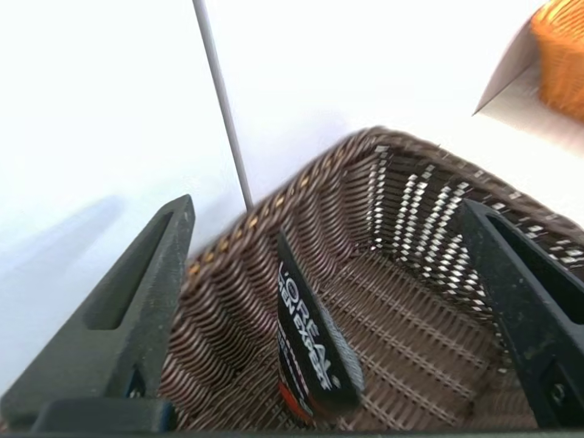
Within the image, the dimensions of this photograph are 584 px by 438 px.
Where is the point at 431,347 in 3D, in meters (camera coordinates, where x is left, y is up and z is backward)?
(-0.098, -0.090, -0.272)

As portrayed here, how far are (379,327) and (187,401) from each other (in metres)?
0.139

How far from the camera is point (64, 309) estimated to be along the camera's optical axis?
0.168m

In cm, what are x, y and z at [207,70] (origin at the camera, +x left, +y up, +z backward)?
(3.3, 5.8, -15.3)

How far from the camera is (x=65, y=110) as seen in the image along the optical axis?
12.4cm

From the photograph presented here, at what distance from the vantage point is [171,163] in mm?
167

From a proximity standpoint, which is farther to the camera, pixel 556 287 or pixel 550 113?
pixel 550 113

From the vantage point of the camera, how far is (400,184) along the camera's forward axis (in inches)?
10.53

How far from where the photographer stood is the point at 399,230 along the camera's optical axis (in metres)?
0.290

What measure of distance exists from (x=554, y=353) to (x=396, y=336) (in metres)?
0.208

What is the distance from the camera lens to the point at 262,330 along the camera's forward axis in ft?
0.857

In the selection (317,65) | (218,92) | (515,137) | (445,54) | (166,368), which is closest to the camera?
(218,92)

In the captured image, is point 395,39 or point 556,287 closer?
point 556,287

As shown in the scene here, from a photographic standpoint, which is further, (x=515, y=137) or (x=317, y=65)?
(x=515, y=137)

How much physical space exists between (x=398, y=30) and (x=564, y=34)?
22.7 centimetres

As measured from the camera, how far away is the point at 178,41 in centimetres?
13.8

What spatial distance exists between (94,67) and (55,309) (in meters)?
0.102

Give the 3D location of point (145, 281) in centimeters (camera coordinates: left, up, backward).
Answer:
(3.3, -1.4, -8.9)

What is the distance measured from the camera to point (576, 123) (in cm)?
39.7

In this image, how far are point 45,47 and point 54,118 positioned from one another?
0.022 meters

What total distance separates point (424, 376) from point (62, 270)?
0.740 feet

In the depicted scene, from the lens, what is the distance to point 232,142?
0.609ft

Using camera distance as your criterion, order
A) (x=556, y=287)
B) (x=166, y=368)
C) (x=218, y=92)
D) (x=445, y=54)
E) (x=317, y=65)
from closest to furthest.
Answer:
(x=556, y=287)
(x=218, y=92)
(x=317, y=65)
(x=166, y=368)
(x=445, y=54)
